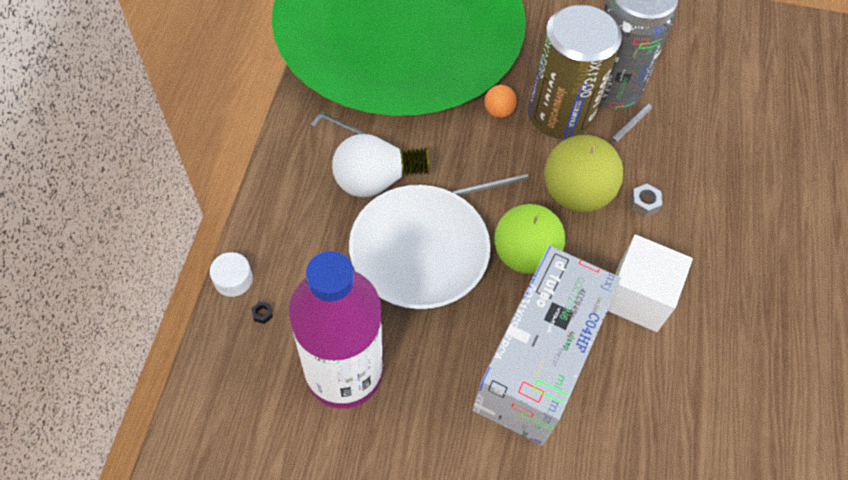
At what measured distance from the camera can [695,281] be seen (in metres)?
0.726

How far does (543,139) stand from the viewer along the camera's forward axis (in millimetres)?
797

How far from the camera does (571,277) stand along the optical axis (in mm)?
641

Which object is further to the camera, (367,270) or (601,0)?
(601,0)

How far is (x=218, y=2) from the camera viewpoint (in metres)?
1.953

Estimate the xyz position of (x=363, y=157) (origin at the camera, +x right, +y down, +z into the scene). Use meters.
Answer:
(-0.053, -0.073, 0.711)

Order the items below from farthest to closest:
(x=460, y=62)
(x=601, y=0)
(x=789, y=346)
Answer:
(x=601, y=0), (x=460, y=62), (x=789, y=346)

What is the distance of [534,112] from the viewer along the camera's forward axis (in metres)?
0.785

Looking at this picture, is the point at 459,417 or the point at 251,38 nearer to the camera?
the point at 459,417

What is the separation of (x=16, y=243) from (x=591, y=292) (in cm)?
74.4

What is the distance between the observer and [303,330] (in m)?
0.544

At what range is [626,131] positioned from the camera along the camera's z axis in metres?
0.800

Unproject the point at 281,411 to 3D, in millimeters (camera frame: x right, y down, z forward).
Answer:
(-116, 139, 654)

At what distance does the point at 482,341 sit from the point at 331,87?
298 millimetres

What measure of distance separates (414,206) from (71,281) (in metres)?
0.667

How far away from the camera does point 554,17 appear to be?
712 mm

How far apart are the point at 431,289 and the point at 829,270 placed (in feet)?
1.201

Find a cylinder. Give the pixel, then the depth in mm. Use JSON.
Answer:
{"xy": [231, 274], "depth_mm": 690}
